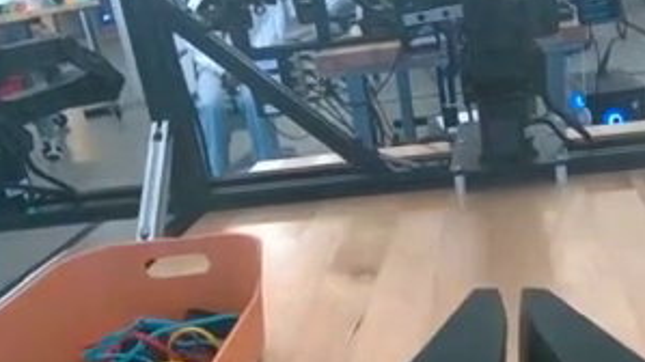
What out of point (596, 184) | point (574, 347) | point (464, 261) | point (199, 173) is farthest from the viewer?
point (199, 173)

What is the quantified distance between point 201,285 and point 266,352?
0.210 feet

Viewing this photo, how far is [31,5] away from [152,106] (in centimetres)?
367.7

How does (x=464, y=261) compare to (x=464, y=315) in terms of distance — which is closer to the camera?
(x=464, y=315)

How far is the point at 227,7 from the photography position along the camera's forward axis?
2333mm

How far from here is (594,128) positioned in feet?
2.681

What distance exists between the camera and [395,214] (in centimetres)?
71.1

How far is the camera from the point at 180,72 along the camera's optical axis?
0.793 meters

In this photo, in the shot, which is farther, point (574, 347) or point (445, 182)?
point (445, 182)

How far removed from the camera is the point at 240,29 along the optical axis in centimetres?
229.6

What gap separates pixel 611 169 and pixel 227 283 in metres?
0.451

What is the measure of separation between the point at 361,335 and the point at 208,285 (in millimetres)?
110

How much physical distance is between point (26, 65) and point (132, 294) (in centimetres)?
46.5

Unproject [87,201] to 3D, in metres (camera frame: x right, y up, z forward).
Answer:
(-0.273, -0.026, 0.892)

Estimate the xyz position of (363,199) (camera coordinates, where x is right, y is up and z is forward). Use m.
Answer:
(0.048, -0.021, 0.782)

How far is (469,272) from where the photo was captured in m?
0.552

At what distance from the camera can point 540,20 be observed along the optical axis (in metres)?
0.571

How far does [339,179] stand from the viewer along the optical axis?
79.2 cm

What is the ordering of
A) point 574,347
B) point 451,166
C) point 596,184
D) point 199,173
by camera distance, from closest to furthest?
point 574,347 → point 596,184 → point 451,166 → point 199,173

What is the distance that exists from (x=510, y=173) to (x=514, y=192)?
2.8 centimetres

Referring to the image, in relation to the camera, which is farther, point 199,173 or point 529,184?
point 199,173

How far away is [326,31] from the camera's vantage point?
2.054 m

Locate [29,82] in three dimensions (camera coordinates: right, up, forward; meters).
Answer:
(-0.330, 0.111, 0.879)
